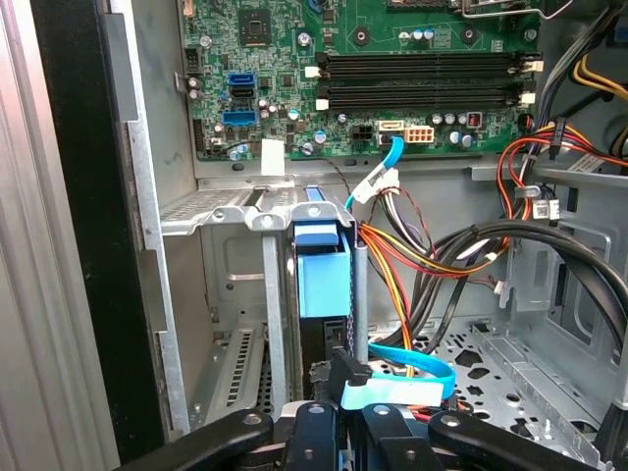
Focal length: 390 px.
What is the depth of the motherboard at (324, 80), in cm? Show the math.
Real size ≈ 24.4 cm
Opposite edges: (186, 80), (534, 80)
Size in the image = 534 - 186 = 348 px
Depth = focal length · real size / size in the image = 390 · 24.4 / 348 = 27.3 cm
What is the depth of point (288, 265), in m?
0.17
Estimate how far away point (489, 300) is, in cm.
34.1
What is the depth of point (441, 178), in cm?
31.2
